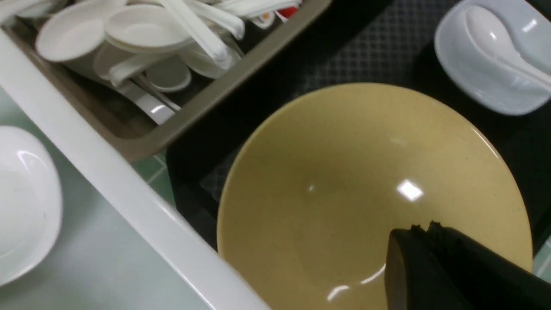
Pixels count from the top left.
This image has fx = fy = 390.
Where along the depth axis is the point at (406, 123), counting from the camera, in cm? 33.2 cm
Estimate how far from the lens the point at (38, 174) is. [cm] 31.7 cm
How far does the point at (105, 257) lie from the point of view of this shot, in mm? 333 mm
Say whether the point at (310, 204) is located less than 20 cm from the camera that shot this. no
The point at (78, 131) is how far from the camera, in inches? 8.3 in
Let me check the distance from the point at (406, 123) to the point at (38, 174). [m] 0.307 m
